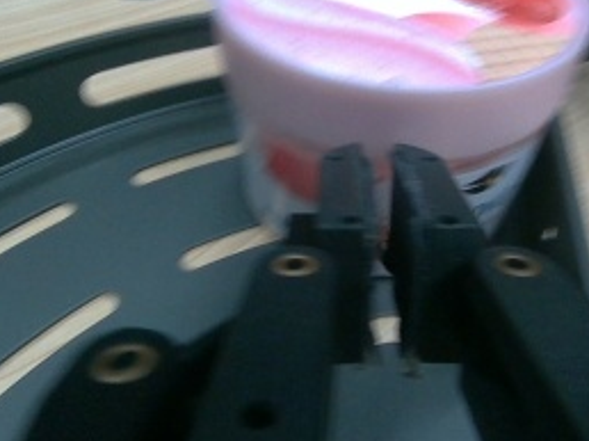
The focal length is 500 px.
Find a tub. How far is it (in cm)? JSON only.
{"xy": [396, 23], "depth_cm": 11.2}
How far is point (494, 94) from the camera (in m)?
0.099
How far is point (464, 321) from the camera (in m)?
0.074
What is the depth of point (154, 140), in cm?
18.5
